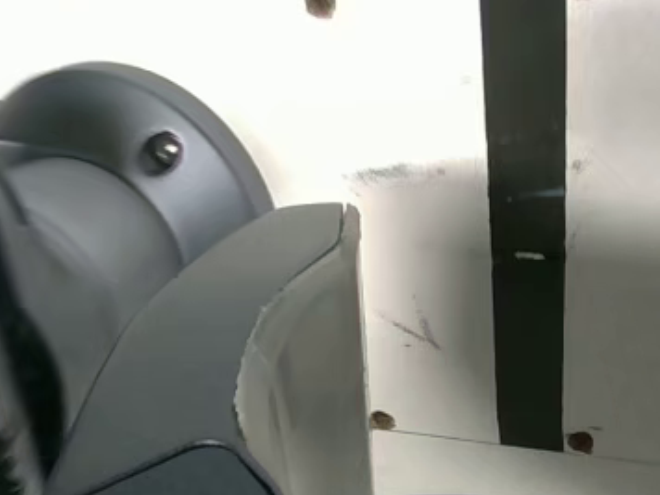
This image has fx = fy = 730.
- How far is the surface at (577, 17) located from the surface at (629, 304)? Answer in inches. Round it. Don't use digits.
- three inches
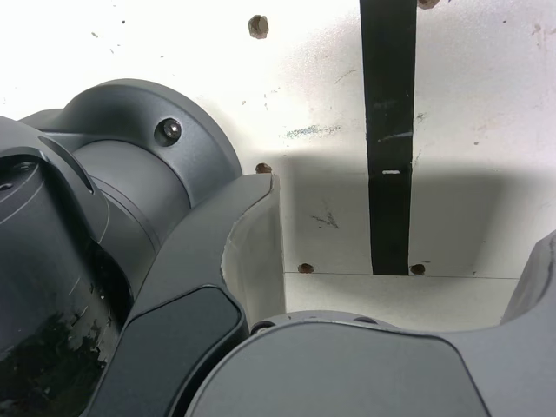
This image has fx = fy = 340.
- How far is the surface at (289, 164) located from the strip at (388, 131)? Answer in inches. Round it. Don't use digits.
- two inches
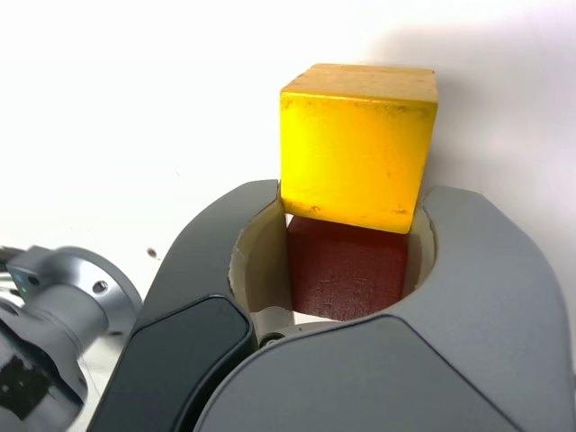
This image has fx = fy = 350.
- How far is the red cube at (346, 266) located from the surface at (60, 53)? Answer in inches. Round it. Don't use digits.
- nine inches
